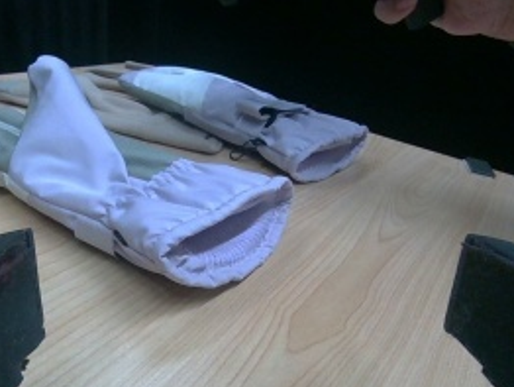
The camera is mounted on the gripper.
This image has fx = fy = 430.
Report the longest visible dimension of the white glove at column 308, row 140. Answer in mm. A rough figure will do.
The actual length of the white glove at column 308, row 140 is close to 240 millimetres.

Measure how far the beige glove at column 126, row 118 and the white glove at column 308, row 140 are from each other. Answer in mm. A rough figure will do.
The actual distance between the beige glove at column 126, row 118 and the white glove at column 308, row 140 is close to 168 millimetres.

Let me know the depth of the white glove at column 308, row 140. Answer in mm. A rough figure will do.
The range from the camera to the white glove at column 308, row 140 is 326 millimetres.

